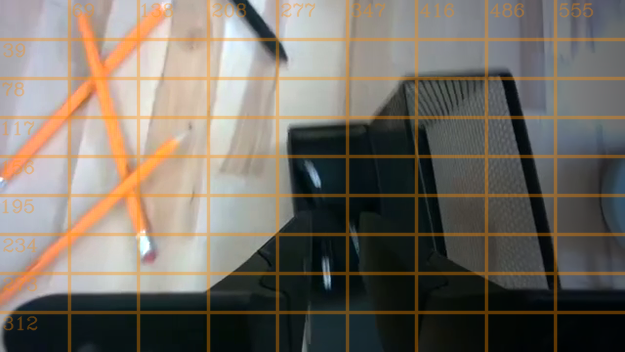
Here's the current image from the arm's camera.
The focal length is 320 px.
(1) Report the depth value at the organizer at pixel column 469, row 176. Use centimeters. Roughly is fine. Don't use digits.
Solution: Nineteen centimetres
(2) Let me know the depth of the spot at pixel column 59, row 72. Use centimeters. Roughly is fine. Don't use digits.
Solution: Twenty-three centimetres
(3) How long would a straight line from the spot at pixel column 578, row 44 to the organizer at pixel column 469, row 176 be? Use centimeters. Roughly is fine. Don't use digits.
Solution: Twenty centimetres
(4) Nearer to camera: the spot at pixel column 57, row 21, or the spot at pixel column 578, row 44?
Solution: The spot at pixel column 57, row 21
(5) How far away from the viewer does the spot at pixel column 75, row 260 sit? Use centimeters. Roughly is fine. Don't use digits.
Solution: Twenty-one centimetres
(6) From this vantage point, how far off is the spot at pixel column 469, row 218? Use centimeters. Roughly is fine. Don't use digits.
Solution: Twenty centimetres
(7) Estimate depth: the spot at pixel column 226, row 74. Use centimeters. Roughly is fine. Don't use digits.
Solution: Twenty-four centimetres
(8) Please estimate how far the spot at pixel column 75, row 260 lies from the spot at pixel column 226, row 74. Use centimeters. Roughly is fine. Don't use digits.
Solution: Sixteen centimetres
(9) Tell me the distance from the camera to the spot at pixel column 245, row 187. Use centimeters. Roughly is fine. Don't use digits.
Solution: Twenty-three centimetres
